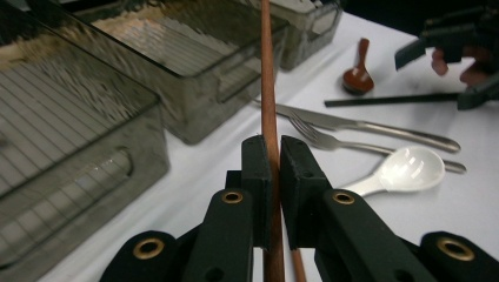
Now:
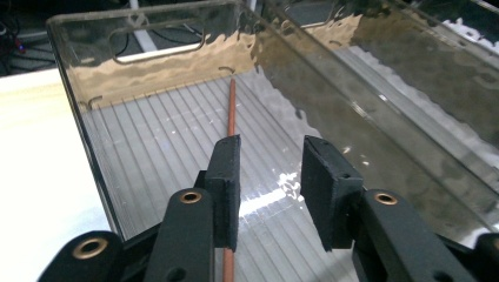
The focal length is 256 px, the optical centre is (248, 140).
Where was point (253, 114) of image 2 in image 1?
[43, 90]
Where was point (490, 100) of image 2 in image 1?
[247, 26]
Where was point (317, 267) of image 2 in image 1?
[89, 185]
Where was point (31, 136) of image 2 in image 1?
out of view
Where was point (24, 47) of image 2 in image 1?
out of view
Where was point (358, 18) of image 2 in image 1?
out of view
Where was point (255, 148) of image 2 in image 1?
[40, 115]
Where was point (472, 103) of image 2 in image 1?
[241, 33]
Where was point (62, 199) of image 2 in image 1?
out of view
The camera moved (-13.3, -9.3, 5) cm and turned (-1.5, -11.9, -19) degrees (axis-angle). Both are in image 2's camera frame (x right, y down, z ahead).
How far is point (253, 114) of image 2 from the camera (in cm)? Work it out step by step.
In image 1: (43, 90)
Lens distortion: small
Without the rotation = (43, 90) rotated by (1.5, 11.9, 19) degrees = (141, 41)
Shift in x = 141 - 253 = -112 px
Pixels from centre = 141 - 248 = -107 px
Depth = (focal length × move right - pixels from centre × move ahead) / shift = (256 × (-13.3) - (-107) × 5) / (-112) = (-3404.8 - (-535)) / (-112) = -2869.8 / (-112) = 25.6 cm
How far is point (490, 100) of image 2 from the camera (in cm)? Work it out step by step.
In image 1: (247, 26)
Lens distortion: small
Without the rotation = (247, 26) rotated by (1.5, 11.9, 19) degrees = (341, 29)
Shift in x = 341 - 490 = -149 px
Pixels from centre = 341 - 248 = 93 px
Depth = (focal length × move right - pixels from centre × move ahead) / shift = (256 × (-13.3) - 93 × 5) / (-149) = (-3404.8 - 465) / (-149) = -3869.8 / (-149) = 26.0 cm
